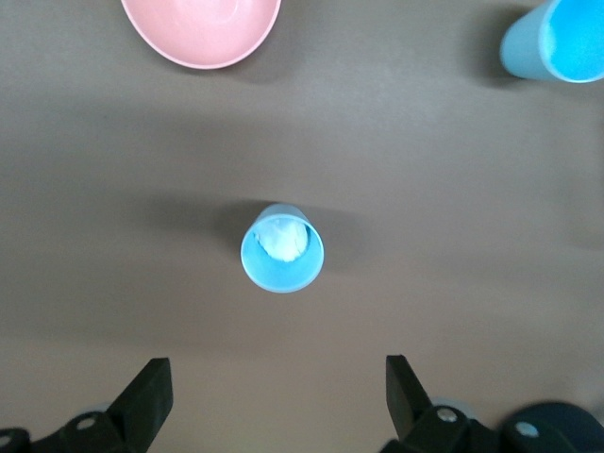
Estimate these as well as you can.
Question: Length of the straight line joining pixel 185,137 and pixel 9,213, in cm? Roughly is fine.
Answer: 22 centimetres

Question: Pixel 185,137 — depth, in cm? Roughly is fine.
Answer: 38 centimetres

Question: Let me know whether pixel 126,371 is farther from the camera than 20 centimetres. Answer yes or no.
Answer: Yes

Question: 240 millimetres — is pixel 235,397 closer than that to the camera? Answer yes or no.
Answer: No

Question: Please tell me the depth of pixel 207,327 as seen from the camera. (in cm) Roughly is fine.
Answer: 45 centimetres

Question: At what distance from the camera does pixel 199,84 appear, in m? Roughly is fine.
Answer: 0.36 metres

